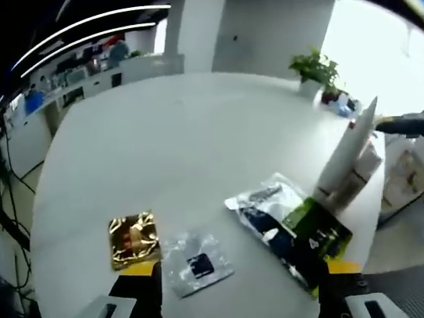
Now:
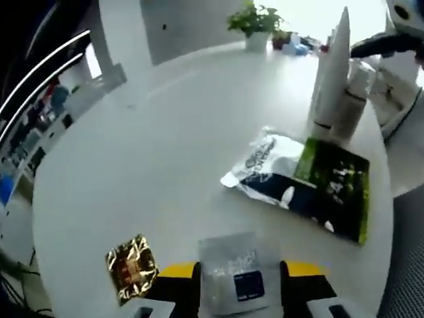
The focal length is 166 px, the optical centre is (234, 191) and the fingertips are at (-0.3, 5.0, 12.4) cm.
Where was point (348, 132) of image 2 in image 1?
[344, 204]
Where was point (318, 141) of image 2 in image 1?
[315, 202]
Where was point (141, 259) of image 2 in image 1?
[143, 231]
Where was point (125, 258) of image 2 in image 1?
[130, 226]
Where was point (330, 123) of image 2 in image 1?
[330, 191]
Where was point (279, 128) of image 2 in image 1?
[289, 179]
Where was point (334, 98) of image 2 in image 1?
[340, 172]
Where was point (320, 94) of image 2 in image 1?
[330, 164]
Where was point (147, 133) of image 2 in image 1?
[183, 133]
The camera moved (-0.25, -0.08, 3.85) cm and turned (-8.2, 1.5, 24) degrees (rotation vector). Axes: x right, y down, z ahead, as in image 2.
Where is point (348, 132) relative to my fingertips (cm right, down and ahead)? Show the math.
In image 1: (344, 204)
Lens distortion: too large to triangulate
Depth by eye ≈ 16.1 cm
Right of the camera ≈ 14.2 cm
Down from the camera ≈ -7.4 cm
Offset = (right, down, depth) - fingertips = (14.2, -7.4, 16.1) - (-0.3, 5.0, 12.4) = (14.5, -12.4, 3.7) cm
If I closed now, would that point be between the fingertips? no
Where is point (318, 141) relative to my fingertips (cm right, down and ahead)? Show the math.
In image 1: (315, 202)
Lens distortion: too large to triangulate
Depth by eye ≈ 18.9 cm
Right of the camera ≈ 10.9 cm
Down from the camera ≈ -6.6 cm
Offset = (right, down, depth) - fingertips = (10.9, -6.6, 18.9) - (-0.3, 5.0, 12.4) = (11.2, -11.6, 6.5) cm
If I closed now, would that point be between the fingertips? no
